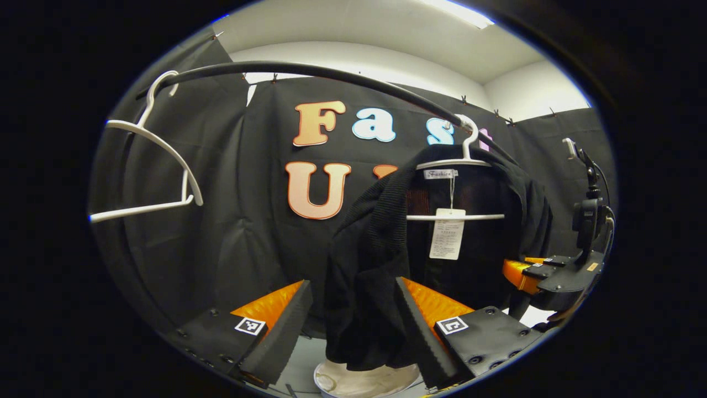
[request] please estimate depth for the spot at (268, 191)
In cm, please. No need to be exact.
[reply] The camera sees the spot at (268, 191) at a depth of 94 centimetres.
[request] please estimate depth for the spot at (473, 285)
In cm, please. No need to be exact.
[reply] The spot at (473, 285) lies at roughly 23 centimetres from the camera.
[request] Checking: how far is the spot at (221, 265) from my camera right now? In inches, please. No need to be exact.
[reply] Measured from the camera, the spot at (221, 265) is 25 inches away.
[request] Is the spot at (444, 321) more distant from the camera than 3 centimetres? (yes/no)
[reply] yes
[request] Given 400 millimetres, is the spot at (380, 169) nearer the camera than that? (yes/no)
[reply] no
